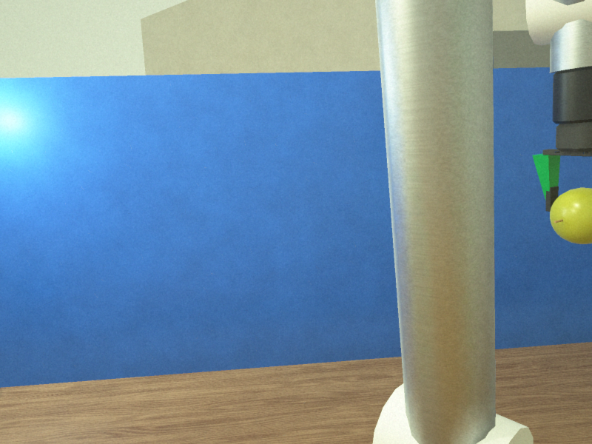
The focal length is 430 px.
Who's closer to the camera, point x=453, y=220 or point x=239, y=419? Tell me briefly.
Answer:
Point x=453, y=220 is the nearer one.
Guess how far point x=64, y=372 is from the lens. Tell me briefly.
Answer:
Point x=64, y=372 sits about 80.1 centimeters away.
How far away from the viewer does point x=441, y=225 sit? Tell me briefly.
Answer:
It's roughly 24.4 centimeters from the lens.
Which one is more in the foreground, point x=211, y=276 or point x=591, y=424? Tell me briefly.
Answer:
Point x=591, y=424 is closer.
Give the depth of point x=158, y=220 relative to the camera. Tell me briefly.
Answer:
Estimated at 76.8 centimeters.
